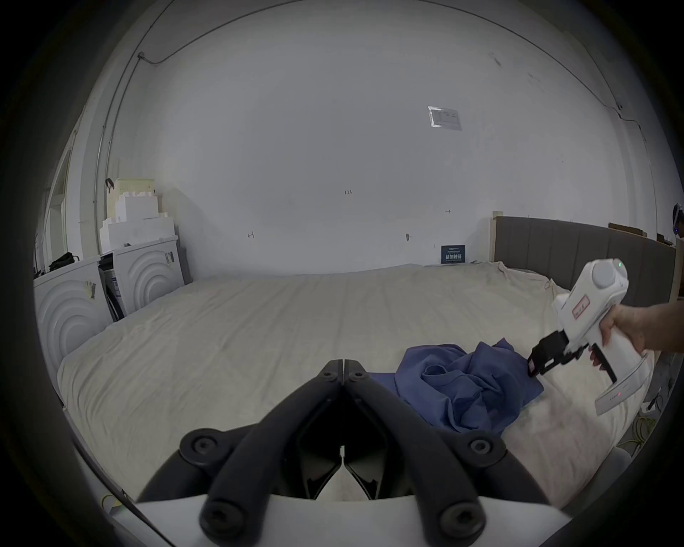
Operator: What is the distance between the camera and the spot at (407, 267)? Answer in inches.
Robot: about 44.6 inches
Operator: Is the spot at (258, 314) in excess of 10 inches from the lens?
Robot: yep
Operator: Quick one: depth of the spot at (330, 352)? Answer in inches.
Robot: about 17.3 inches
